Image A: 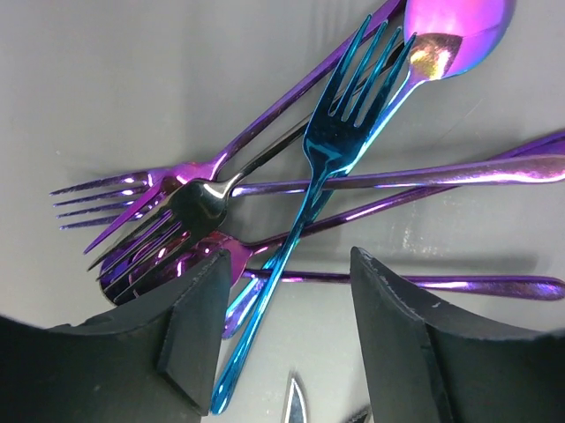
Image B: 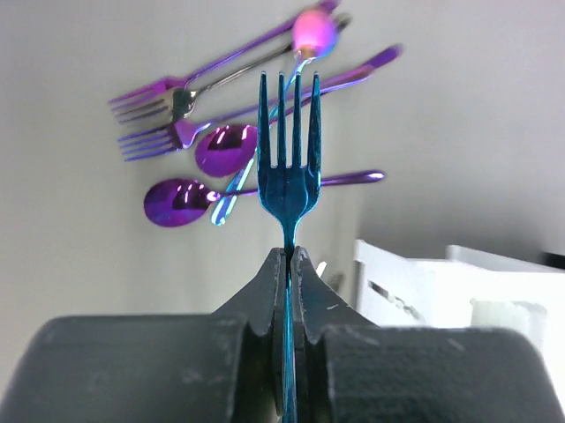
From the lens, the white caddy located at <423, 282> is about 201 mm away.
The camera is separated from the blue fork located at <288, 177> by 130 mm.
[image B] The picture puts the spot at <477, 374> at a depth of 30 mm.
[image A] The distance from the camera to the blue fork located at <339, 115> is 132 mm.
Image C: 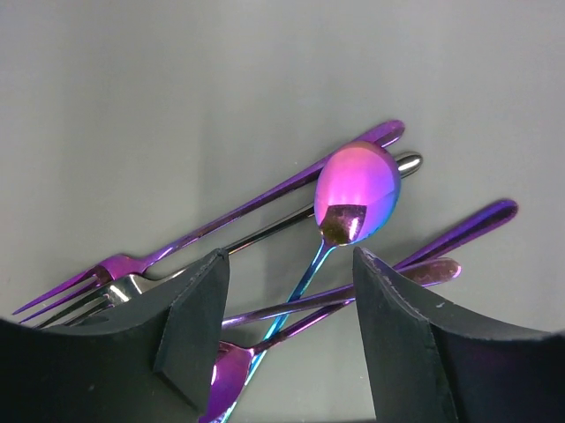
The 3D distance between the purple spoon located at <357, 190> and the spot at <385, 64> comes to 69 mm.
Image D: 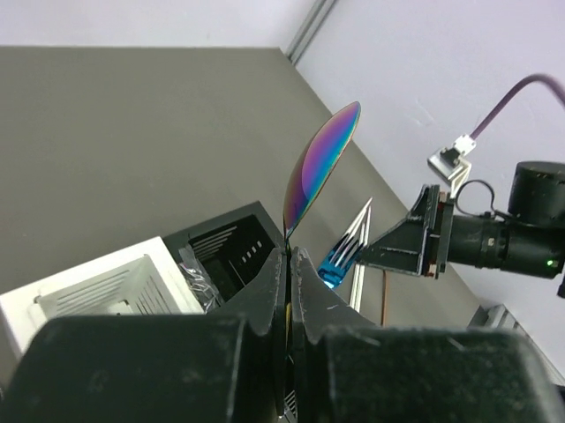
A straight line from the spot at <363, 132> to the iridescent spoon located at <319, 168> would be 713 mm long.
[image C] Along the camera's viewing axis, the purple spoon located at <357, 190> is 158 mm out.
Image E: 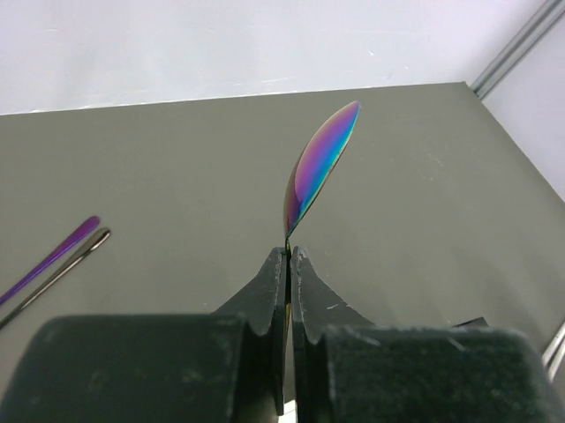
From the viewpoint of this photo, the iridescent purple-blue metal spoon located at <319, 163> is 119 mm away.
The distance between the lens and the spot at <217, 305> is 335 mm.
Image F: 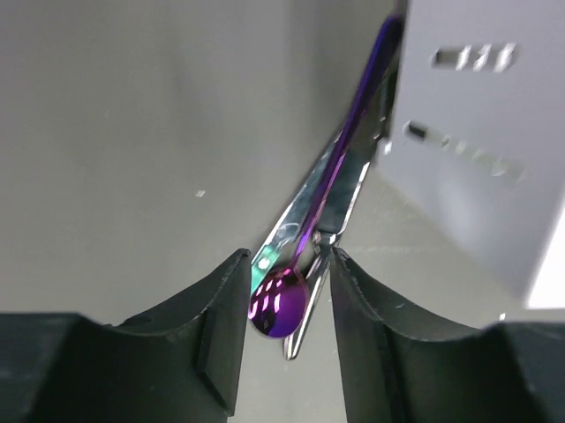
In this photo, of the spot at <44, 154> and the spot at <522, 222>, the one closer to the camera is the spot at <522, 222>.
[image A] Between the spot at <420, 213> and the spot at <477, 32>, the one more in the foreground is the spot at <477, 32>.
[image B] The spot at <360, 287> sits 301 mm from the camera.
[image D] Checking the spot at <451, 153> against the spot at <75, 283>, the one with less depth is the spot at <75, 283>.
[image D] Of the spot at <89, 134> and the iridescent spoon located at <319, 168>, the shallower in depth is the iridescent spoon located at <319, 168>.
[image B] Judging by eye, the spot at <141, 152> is 283 mm from the camera.
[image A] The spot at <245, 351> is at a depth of 184 mm.
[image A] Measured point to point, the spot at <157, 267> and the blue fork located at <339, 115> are 99 mm apart.
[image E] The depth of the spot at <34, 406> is 29 mm.
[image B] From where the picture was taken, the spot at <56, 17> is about 266 mm away.
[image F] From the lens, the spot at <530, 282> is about 94 mm away.
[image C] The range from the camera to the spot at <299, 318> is 180 mm.
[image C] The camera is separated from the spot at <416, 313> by 78 mm.
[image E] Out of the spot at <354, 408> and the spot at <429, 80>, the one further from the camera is the spot at <429, 80>.
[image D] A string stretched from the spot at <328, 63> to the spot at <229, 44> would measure 238 mm.
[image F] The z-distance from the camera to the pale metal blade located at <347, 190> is 213 mm.
